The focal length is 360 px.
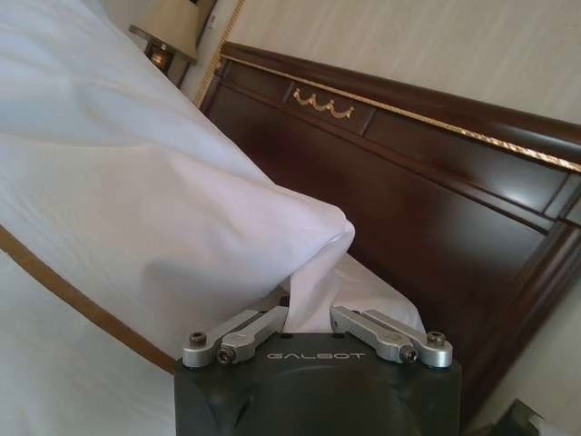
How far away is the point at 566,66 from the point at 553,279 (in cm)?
54.5

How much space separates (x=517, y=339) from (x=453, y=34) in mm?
889

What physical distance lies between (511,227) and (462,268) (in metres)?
0.131

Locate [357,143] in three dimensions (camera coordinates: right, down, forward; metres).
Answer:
(0.205, -0.223, 1.035)

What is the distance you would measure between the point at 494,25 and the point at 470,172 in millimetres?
498

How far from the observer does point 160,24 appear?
207.0cm

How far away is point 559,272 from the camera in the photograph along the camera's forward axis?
2.158ft

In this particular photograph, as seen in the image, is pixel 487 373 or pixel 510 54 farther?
pixel 510 54

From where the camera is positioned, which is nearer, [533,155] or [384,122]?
[533,155]

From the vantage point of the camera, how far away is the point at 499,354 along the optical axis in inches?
27.49

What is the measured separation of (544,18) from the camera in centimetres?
91.2

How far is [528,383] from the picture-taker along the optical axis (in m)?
0.787

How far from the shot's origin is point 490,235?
2.503 ft

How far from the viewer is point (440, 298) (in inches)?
31.53

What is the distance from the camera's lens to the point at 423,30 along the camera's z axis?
1142 millimetres

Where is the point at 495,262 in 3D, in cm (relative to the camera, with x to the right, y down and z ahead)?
(43.8, 8.9, 74.3)

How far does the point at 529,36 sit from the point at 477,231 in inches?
22.33

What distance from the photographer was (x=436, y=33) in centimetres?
111.1

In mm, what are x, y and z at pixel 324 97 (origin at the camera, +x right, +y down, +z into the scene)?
(122, -399, 1153)

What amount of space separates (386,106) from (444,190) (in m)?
0.299

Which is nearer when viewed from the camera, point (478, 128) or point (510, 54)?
point (478, 128)
